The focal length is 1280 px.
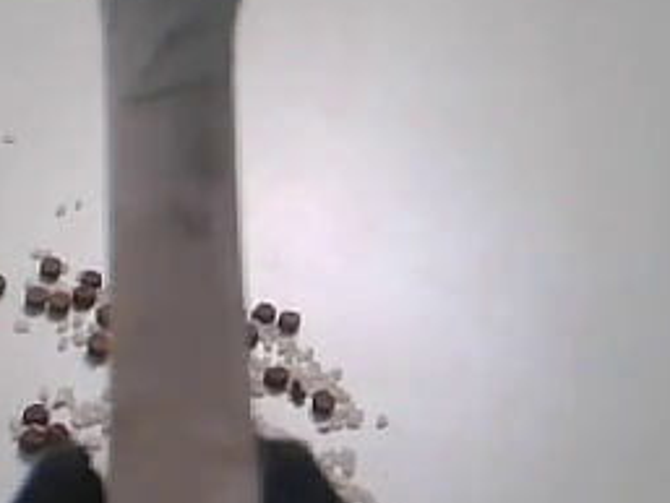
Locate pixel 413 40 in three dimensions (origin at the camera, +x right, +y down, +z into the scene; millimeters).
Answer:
(36, -98, 599)

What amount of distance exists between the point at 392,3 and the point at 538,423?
0.898 feet

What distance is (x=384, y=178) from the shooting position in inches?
19.80

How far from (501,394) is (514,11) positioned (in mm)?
279

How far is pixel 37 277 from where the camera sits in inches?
16.18

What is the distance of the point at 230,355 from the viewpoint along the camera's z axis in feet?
0.301

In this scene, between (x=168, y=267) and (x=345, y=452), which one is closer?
(x=168, y=267)

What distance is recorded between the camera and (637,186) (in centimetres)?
53.8

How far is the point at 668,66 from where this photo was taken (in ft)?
2.065

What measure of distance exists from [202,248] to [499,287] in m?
0.376

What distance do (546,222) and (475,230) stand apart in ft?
0.104

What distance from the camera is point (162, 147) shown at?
9.8cm

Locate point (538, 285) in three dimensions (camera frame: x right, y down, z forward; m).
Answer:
(0.071, 0.012, 0.471)

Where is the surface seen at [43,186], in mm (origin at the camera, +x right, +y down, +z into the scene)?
(-104, -23, 449)

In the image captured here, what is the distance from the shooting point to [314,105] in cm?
53.5

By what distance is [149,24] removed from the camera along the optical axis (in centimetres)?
10.1

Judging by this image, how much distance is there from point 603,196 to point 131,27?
1.455 feet

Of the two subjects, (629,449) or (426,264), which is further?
(426,264)

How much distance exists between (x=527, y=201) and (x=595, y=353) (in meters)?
0.084

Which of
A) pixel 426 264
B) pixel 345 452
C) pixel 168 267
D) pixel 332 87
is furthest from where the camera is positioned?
pixel 332 87

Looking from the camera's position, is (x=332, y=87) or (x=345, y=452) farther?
(x=332, y=87)

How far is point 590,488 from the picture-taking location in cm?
39.8

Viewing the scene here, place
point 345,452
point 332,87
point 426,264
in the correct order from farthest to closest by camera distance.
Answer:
1. point 332,87
2. point 426,264
3. point 345,452
